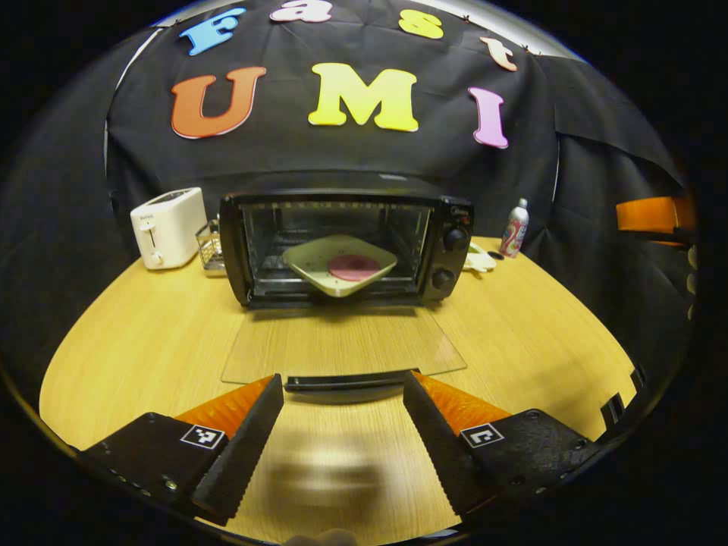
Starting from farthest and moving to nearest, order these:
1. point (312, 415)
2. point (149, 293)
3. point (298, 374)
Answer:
point (149, 293) → point (298, 374) → point (312, 415)

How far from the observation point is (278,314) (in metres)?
0.330

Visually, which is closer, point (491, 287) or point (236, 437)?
point (236, 437)

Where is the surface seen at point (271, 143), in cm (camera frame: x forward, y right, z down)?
(56.4, -25.7, -42.3)

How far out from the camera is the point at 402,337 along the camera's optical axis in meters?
0.309

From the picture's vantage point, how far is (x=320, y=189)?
0.849 ft

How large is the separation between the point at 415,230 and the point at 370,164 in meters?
0.432

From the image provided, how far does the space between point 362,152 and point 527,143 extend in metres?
0.680

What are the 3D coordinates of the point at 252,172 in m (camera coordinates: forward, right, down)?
(0.590, -0.314, -0.332)

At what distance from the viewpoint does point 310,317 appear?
331 mm

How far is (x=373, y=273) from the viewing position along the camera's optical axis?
33.4 centimetres

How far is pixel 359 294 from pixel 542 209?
0.946m

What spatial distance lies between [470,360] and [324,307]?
0.736 feet

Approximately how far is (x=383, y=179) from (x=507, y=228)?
400mm

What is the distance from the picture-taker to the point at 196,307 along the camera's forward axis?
316mm

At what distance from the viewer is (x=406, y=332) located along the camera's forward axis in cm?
31.8

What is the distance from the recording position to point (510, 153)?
68.5cm

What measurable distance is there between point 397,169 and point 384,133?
0.138m

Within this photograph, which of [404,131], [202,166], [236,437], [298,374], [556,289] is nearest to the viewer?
[236,437]

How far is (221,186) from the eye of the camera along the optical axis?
581 mm

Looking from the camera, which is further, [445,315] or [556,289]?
[556,289]

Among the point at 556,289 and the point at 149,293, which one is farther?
the point at 556,289

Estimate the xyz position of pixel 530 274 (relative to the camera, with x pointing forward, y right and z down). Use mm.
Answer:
(509, 422, 2)
